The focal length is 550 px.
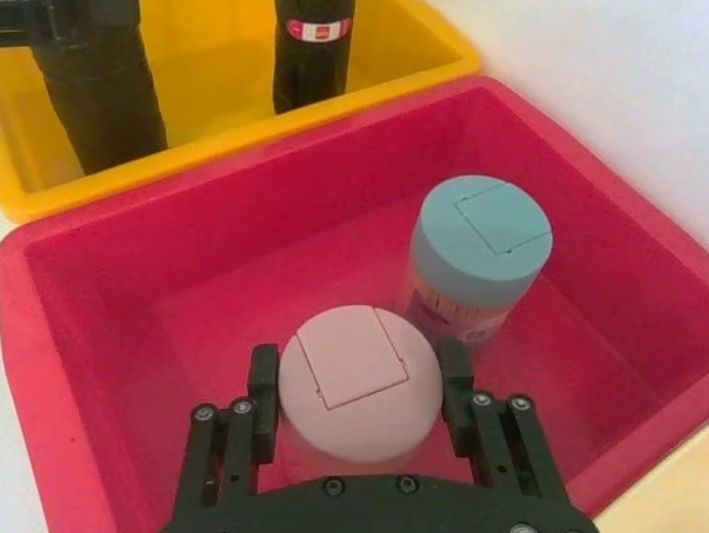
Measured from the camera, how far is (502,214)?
20.1 cm

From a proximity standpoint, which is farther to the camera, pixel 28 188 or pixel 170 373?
pixel 170 373

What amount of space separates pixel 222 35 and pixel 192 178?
19.2cm

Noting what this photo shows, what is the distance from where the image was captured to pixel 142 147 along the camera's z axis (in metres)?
0.267

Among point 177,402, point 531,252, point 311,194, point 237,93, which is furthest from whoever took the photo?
point 237,93

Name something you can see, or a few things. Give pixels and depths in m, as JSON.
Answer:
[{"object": "blue-lidded jar", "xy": [479, 234], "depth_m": 0.194}]

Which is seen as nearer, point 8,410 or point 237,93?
point 8,410

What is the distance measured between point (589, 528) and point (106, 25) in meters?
0.226

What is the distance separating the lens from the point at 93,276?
0.221 metres

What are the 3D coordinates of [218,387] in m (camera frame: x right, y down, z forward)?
(-0.060, 0.053, 0.239)

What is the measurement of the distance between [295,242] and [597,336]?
15.7 centimetres

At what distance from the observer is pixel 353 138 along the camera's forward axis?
249mm

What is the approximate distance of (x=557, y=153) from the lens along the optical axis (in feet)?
0.817

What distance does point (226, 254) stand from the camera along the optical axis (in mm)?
260

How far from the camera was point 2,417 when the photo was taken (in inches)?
8.74

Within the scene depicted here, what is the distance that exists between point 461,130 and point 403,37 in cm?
7.6

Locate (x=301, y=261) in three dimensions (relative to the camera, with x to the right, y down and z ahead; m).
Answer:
(-0.027, -0.003, 0.279)

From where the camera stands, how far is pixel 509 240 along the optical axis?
194mm
